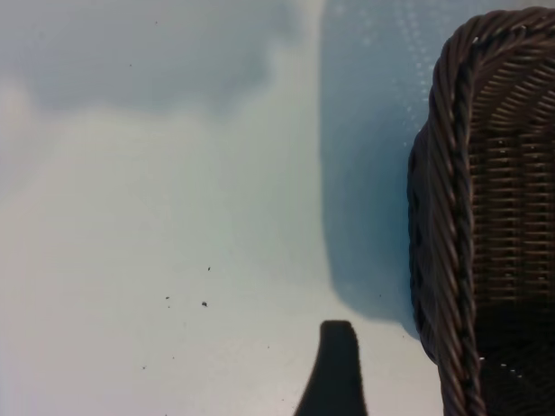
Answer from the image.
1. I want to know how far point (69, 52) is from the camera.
roughly 24.7 centimetres
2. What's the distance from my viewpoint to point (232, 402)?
roughly 27.0 centimetres
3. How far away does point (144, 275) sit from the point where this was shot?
roughly 25.9 centimetres
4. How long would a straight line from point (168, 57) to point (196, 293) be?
roughly 13.2 centimetres
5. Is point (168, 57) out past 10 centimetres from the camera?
yes
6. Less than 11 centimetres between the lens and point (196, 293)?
no
